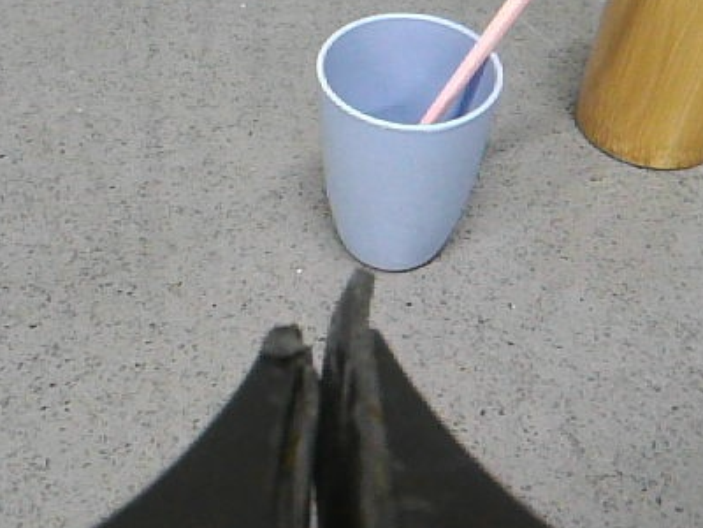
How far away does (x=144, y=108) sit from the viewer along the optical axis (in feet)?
1.63

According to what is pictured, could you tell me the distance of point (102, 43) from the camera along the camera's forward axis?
1.758 ft

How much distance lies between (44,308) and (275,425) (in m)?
0.34

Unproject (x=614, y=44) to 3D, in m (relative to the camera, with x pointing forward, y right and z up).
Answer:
(0.444, 0.136, 0.114)

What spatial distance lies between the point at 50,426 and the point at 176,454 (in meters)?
0.06

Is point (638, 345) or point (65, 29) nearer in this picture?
point (638, 345)

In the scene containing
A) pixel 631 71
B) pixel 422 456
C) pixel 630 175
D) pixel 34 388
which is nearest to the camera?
pixel 422 456

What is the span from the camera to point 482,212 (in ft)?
1.48

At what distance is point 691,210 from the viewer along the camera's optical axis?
45.8cm

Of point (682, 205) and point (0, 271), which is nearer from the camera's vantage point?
point (0, 271)

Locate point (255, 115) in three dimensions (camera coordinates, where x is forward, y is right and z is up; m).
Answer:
(0.496, -0.056, 0.087)

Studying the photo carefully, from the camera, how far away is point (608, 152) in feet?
1.58

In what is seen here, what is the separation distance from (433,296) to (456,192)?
0.06m

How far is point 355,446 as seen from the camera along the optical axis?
91mm

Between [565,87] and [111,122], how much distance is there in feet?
0.89

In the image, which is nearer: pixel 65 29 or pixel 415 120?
pixel 415 120

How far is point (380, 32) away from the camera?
1.258 feet

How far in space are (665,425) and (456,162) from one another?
0.467 feet

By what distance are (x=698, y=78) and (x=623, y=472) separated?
0.649 feet

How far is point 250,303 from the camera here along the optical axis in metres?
0.41

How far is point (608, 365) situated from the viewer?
39.5 cm

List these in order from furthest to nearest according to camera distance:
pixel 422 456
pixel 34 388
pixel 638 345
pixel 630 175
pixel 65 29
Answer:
pixel 65 29
pixel 630 175
pixel 638 345
pixel 34 388
pixel 422 456

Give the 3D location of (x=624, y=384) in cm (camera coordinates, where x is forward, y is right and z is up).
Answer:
(38.8, 12.0, -5.2)
